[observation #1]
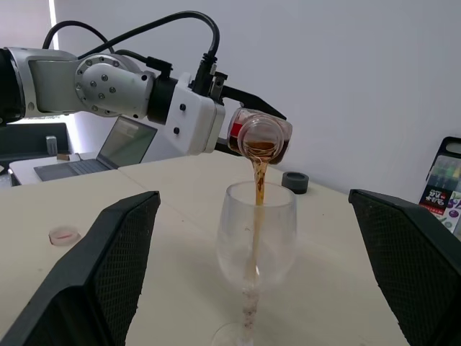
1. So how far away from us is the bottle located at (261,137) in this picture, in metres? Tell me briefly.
Depth: 0.219 metres.
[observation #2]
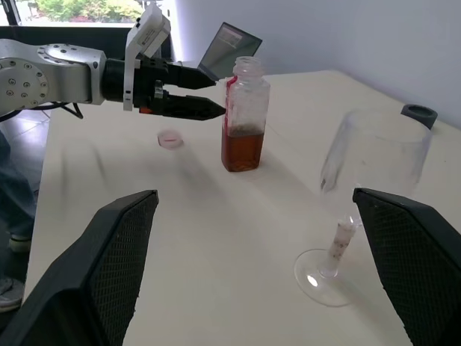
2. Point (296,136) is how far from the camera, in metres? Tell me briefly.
Somewhere near 0.519 metres.
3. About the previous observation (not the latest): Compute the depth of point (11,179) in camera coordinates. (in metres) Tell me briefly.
The depth is 0.982 metres.
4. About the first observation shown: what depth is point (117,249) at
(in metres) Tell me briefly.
Maybe 0.066 metres.
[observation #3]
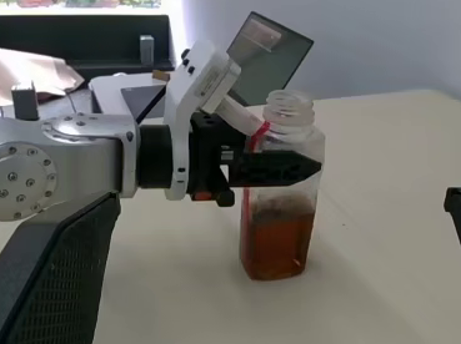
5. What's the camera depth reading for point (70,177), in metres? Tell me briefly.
I'd estimate 0.318 metres.
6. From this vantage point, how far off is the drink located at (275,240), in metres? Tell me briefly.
0.388 metres, roughly.
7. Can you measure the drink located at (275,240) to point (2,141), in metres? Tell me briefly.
0.208 metres
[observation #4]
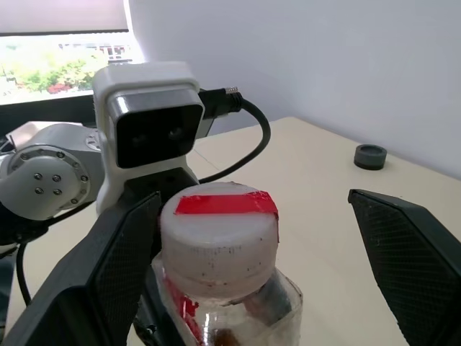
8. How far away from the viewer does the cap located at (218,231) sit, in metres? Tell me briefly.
That's 0.086 metres.
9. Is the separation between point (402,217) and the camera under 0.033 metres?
no
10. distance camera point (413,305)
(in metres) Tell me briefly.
I'd say 0.069 metres.
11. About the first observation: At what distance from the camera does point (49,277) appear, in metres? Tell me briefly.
Its depth is about 0.058 metres.
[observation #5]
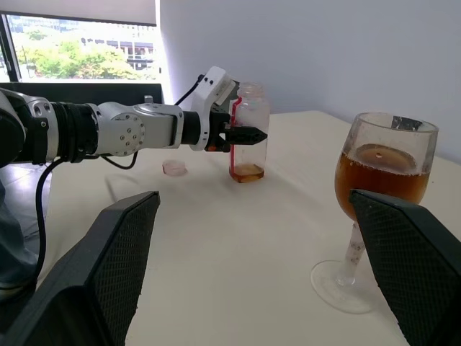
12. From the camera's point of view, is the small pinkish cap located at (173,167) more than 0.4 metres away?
yes
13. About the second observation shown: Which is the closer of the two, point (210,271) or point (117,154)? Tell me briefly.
The nearer one is point (210,271).
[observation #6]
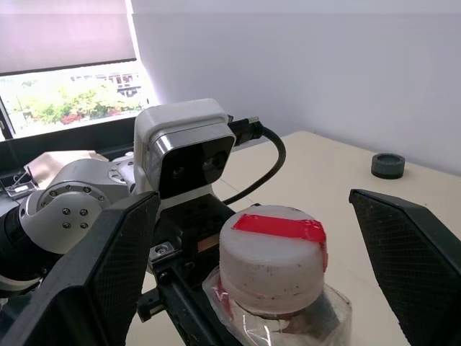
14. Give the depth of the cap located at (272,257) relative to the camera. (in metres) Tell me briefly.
Roughly 0.087 metres from the viewpoint.
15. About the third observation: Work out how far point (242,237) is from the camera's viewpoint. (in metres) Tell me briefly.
Approximately 0.405 metres.
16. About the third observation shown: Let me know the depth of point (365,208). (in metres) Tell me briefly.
Estimated at 0.506 metres.
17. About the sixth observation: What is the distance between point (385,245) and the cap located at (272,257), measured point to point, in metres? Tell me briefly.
That's roughly 0.033 metres.
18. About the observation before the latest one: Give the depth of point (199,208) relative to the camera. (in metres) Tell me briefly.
0.423 metres.
